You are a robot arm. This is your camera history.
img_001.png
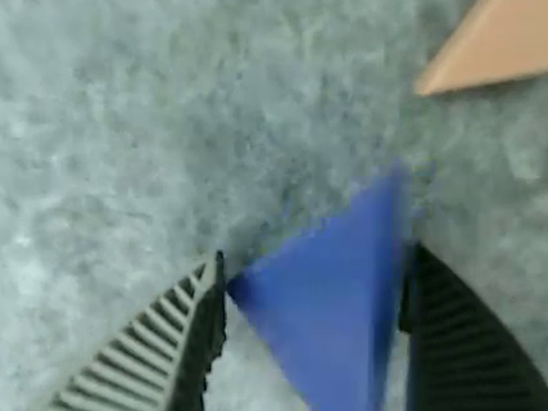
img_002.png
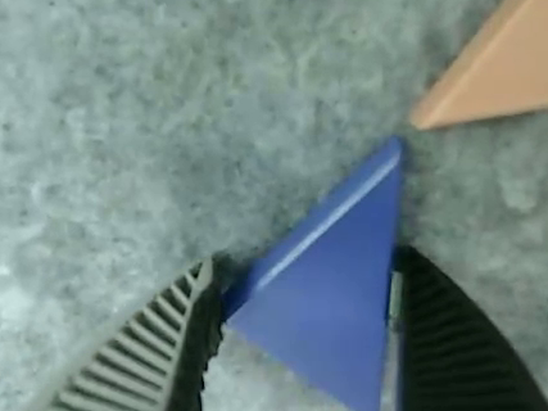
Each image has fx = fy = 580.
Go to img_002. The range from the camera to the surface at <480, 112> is 9.6 cm.
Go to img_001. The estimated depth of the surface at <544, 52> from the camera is 9.9 cm.
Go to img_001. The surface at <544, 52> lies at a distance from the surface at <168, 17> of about 6.6 cm.
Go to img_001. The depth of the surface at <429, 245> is 12.2 cm.
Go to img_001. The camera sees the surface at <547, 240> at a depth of 11.8 cm.
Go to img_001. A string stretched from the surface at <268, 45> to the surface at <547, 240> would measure 6.8 cm.
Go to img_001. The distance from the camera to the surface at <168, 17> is 10.6 cm.
